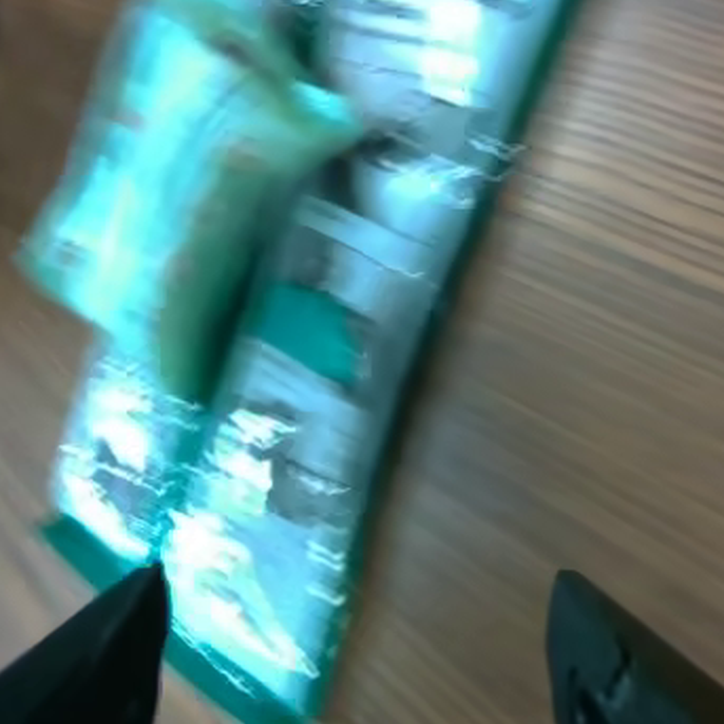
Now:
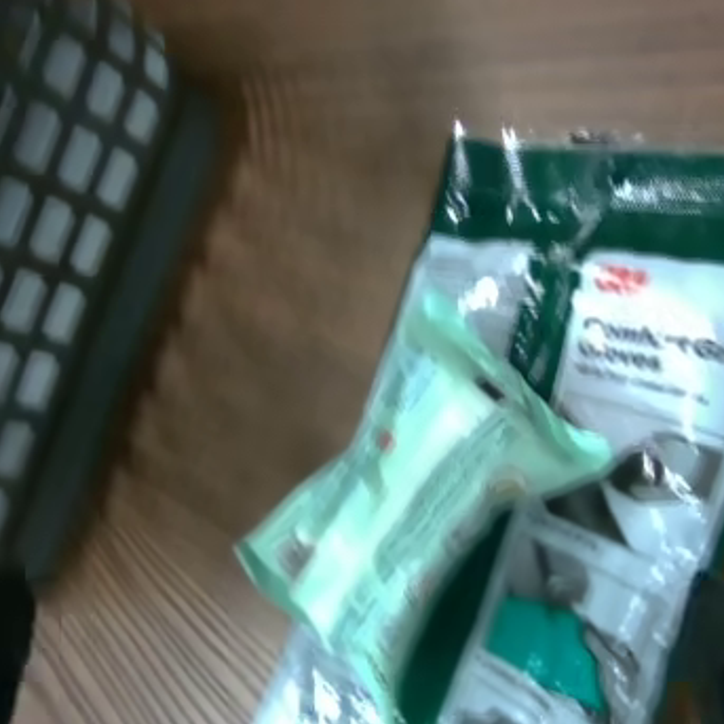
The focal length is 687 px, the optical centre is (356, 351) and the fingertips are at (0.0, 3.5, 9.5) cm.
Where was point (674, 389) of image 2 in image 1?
[438, 43]
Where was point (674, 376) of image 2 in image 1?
[442, 28]
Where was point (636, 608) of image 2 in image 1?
[391, 288]
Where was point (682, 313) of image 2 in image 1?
out of view
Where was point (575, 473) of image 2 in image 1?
[313, 140]
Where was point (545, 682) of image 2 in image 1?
[311, 365]
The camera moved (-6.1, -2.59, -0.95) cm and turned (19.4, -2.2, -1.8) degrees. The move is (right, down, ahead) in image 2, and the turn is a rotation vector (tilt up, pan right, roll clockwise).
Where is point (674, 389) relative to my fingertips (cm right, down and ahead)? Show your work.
In image 1: (438, 43)
Lens distortion: small
Without the rotation = (438, 43) rotated by (-19.4, 2.2, 1.8) degrees = (462, 296)
Shift in x = 462 - 674 = -212 px
Pixels from centre = 462 - 356 = 106 px
Depth = (focal length * move right - pixels from centre * move ahead) / shift = (687 * (-6.1) - 106 * (-0.95)) / (-212) = (-4190.7 - (-100.7)) / (-212) = -4090 / (-212) = 19.3 cm
Right of the camera = (x - centre x) * depth / focal length = (674 - 356) * 19.3 / 687 = 8.9 cm
Down from the camera = (y - centre y) * depth / focal length = (389 - 351) * 19.3 / 687 = 1.1 cm
From the fingertips = (right, down, depth) - fingertips = (8.9, 1.1, 19.3) - (0.0, 3.5, 9.5) = (8.9, -2.4, 9.8) cm
If I closed now, would that point be between the fingertips? no
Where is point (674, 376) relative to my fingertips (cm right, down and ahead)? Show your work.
In image 1: (442, 28)
Lens distortion: small
Without the rotation = (442, 28) rotated by (-19.4, 2.2, 1.8) degrees = (466, 283)
Shift in x = 466 - 674 = -208 px
Pixels from centre = 466 - 356 = 110 px
Depth = (focal length * move right - pixels from centre * move ahead) / shift = (687 * (-6.1) - 110 * (-0.95)) / (-208) = (-4190.7 - (-104.5)) / (-208) = -4086.2 / (-208) = 19.6 cm
Right of the camera = (x - centre x) * depth / focal length = (674 - 356) * 19.6 / 687 = 9.1 cm
Down from the camera = (y - centre y) * depth / focal length = (376 - 351) * 19.6 / 687 = 0.7 cm
From the fingertips = (right, down, depth) - fingertips = (9.1, 0.7, 19.6) - (0.0, 3.5, 9.5) = (9.1, -2.8, 10.1) cm
If I closed now, would that point be between the fingertips? no
